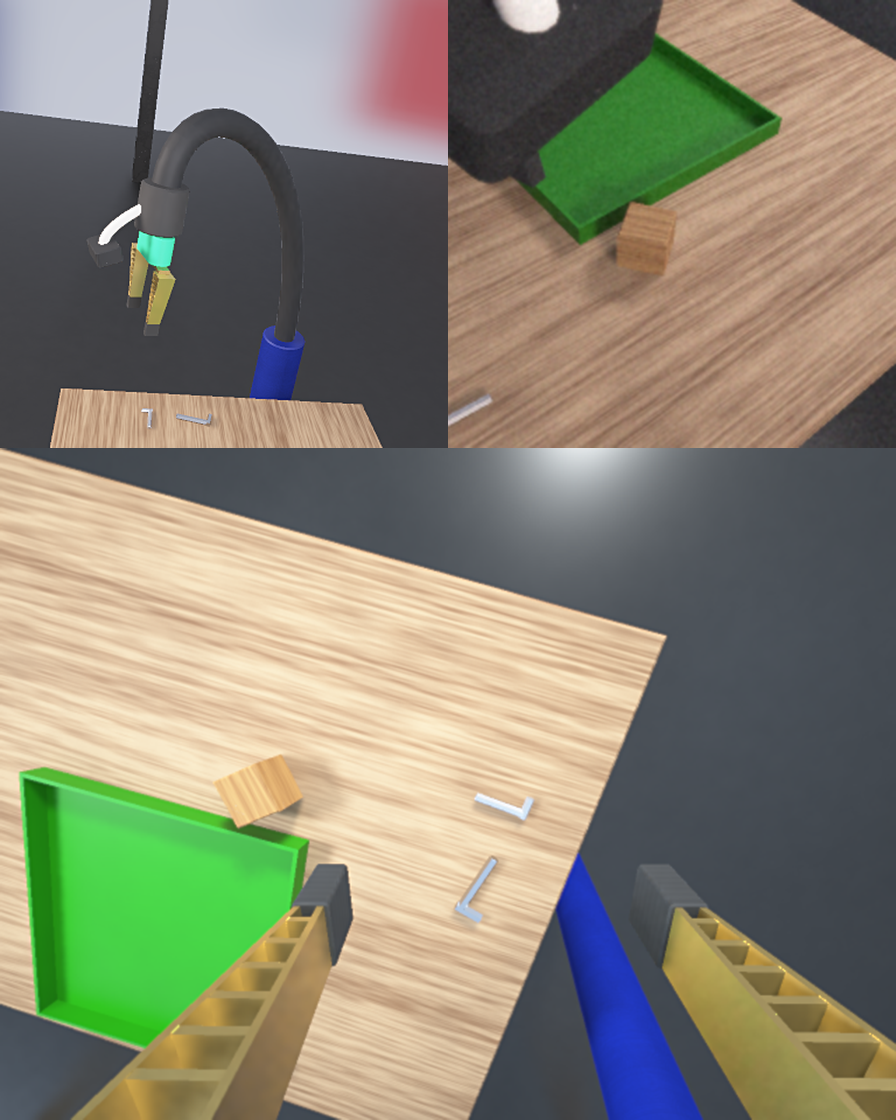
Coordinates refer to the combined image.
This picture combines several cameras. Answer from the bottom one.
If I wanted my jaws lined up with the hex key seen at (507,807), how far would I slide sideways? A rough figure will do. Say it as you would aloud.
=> Three centimetres to the right.
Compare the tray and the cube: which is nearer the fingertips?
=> The cube.
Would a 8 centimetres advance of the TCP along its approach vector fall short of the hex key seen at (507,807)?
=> Yes.
